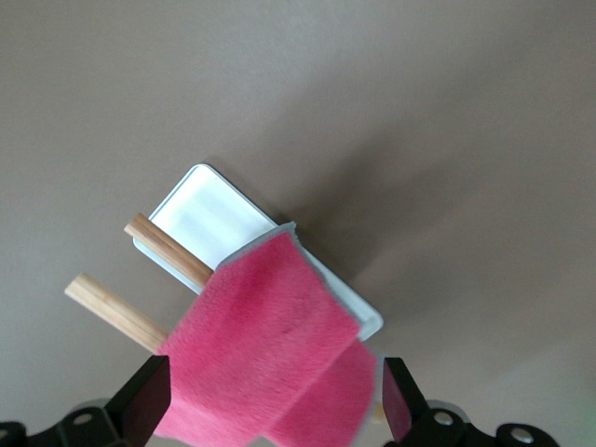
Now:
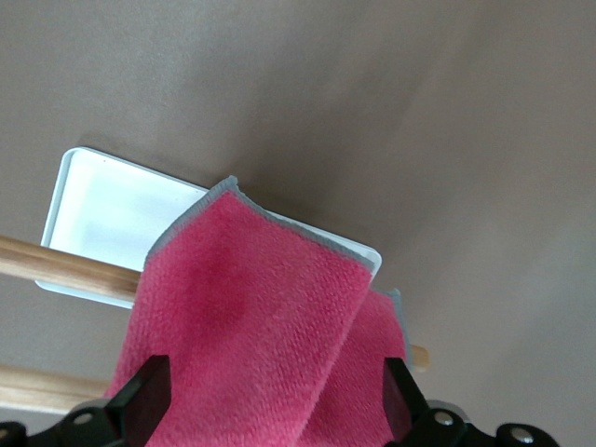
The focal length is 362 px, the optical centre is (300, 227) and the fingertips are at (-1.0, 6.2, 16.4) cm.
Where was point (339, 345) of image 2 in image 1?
[322, 371]
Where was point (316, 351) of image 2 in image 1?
[306, 369]
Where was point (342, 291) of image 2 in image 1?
[337, 335]
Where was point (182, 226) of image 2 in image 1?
[248, 251]
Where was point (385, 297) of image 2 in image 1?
[373, 356]
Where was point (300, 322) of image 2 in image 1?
[302, 346]
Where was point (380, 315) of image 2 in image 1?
[363, 368]
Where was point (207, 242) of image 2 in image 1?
[259, 266]
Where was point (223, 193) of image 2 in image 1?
[282, 232]
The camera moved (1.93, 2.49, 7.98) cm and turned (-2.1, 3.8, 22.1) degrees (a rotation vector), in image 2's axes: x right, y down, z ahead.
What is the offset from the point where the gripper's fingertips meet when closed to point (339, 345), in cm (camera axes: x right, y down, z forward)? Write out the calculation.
In image 1: (322, 371)
Lens distortion: small
With the camera's turn undone = (322, 371) rotated by (2.1, -3.8, -22.1) degrees = (347, 341)
Disparity in x = 347 - 339 = 8 px, too small to triangulate
Estimated depth: about 14.9 cm
Right of the camera = (x - centre x) * depth / focal length = (339 - 300) * 14.9 / 362 = 1.6 cm
Down from the camera = (y - centre y) * depth / focal length = (345 - 227) * 14.9 / 362 = 4.9 cm
From the fingertips = (right, down, depth) - fingertips = (1.6, 4.9, 14.9) - (-1.0, 6.2, 16.4) = (2.6, -1.3, -1.5) cm
Is that point where the fingertips would close? maybe
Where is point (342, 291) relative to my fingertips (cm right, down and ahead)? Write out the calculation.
In image 1: (337, 335)
Lens distortion: small, but there's too little parallax to triangulate reliably
Estimated depth: about 15.8 cm
Right of the camera = (x - centre x) * depth / focal length = (342 - 300) * 15.8 / 362 = 1.8 cm
Down from the camera = (y - centre y) * depth / focal length = (291 - 227) * 15.8 / 362 = 2.8 cm
From the fingertips = (right, down, depth) - fingertips = (1.8, 2.8, 15.8) - (-1.0, 6.2, 16.4) = (2.8, -3.4, -0.6) cm
Is that point where the fingertips would close? no
